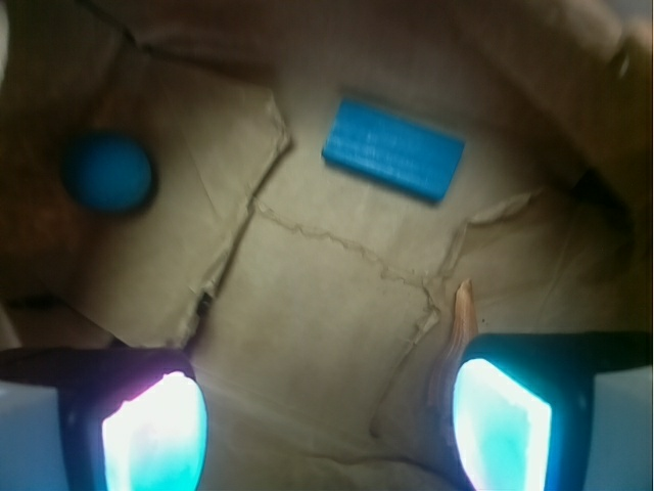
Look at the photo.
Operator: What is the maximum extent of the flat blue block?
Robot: about 0.063 metres
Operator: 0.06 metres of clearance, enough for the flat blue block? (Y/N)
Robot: Y
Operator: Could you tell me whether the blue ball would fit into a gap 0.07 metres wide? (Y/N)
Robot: Y
